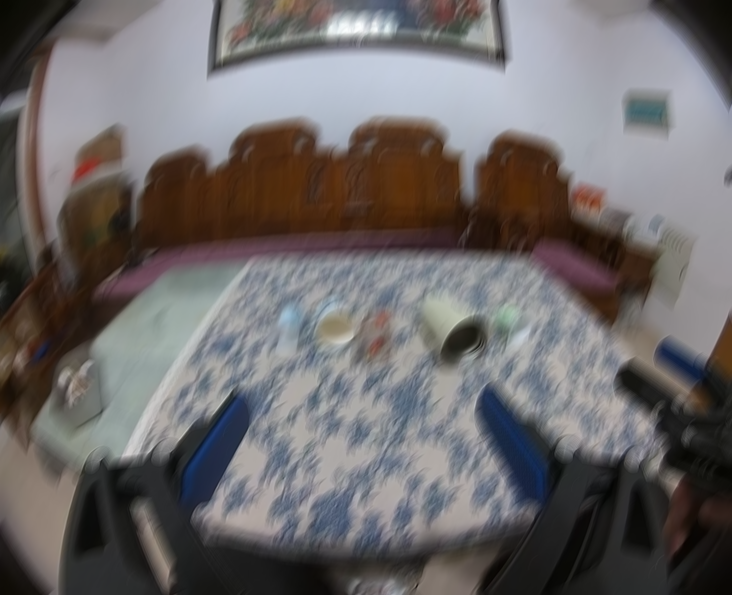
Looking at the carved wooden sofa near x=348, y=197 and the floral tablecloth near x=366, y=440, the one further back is the carved wooden sofa.
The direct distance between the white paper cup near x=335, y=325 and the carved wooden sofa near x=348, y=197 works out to 1.15 m.
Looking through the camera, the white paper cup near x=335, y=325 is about 0.49 m away.
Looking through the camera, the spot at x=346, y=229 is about 1.49 m away.
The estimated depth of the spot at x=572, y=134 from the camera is 1.22 m.
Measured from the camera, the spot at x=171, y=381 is 0.41 m away.
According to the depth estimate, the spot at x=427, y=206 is 1.46 m from the camera.
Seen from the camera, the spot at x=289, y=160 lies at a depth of 1.37 m.
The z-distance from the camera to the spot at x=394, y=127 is 1.30 m.
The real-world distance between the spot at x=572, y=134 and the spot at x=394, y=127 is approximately 1.25 m.
